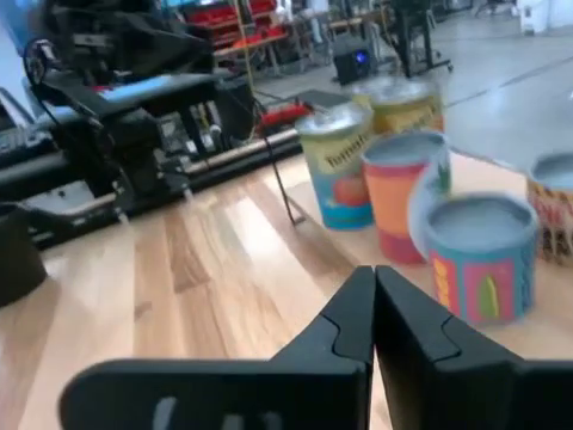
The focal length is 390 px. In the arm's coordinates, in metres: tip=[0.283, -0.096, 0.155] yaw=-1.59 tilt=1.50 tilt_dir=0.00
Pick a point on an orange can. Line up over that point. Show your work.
Orange can: at (389, 177)
Where the gripper would land: below the picture
Offset right in the picture ≈ 0.019 m
Offset up in the picture ≈ 0.161 m
Picture right, in the arm's axes = (cos(yaw), sin(yaw)) = (cos(-1.59), sin(-1.59)) = (-0.019, -1.000)
Picture up, in the arm's axes = (-sin(yaw), cos(yaw)) = (1.000, -0.019)
Move = offset right * picture right + offset up * picture up = 0.019 * (-0.019, -1.000) + 0.161 * (1.000, -0.019) = (0.161, -0.022) m
Target = tip + move = (0.283, -0.096) + (0.161, -0.022) = (0.444, -0.118) m
Length of the move = sqrt(0.161^2 + (-0.022)^2) = 0.162 m
Lined up before the move (within 0.02 m)? 0.162 >= 0.02, so no
